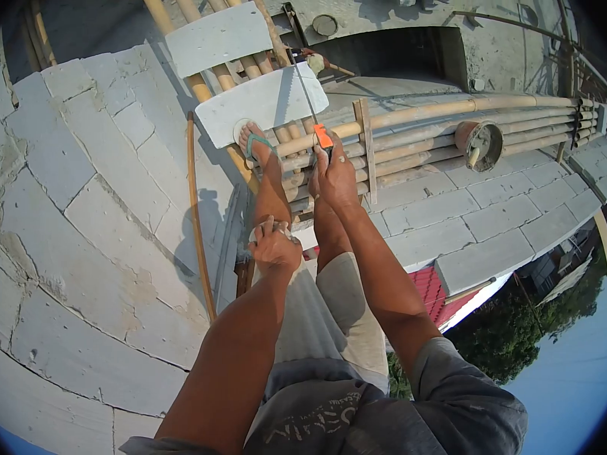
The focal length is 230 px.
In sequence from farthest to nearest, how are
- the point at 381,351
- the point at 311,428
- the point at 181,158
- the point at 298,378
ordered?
the point at 181,158, the point at 381,351, the point at 298,378, the point at 311,428

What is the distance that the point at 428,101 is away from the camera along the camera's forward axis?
77.51 inches

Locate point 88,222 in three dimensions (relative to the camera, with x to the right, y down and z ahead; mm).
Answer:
(-589, -18, 436)

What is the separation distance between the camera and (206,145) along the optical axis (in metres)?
1.248

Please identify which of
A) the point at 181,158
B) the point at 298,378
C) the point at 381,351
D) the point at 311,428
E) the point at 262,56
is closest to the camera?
the point at 311,428

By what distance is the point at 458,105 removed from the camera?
2.524 ft

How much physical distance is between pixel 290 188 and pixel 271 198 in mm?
340

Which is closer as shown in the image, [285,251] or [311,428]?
[311,428]

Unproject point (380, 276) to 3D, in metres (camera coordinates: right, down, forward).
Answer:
(0.128, 0.081, 0.371)

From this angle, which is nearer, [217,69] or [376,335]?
[376,335]

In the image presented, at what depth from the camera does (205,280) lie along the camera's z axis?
0.814 m

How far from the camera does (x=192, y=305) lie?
0.790 m

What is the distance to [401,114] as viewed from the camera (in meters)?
0.786

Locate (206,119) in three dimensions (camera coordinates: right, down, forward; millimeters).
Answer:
(-349, -396, 734)

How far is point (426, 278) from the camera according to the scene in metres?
2.627

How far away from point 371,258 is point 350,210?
0.335 ft

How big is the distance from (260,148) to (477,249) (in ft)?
3.581

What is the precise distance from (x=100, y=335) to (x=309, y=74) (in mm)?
1021

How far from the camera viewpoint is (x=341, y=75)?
2.865 meters

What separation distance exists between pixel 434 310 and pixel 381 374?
11.181ft

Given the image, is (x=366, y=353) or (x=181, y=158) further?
(x=181, y=158)

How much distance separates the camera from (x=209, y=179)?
3.955 ft

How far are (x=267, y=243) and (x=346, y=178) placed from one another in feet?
0.734
